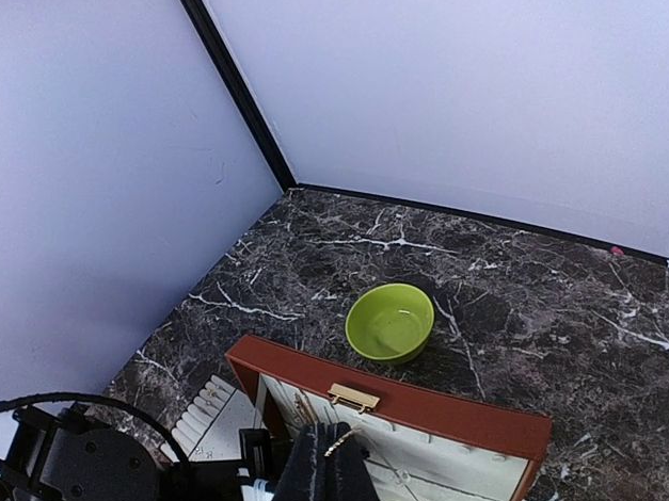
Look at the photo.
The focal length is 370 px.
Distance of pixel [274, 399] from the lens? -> 30.2 cm.
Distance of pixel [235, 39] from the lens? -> 64.9 cm.
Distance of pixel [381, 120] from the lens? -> 60.2 cm.
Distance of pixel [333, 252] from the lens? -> 65.1 cm.
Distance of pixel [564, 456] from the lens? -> 29.3 cm.
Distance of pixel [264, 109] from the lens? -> 77.2 cm.
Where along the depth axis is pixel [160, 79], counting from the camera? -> 61.2 cm.
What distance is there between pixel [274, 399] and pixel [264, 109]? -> 65.9 cm.
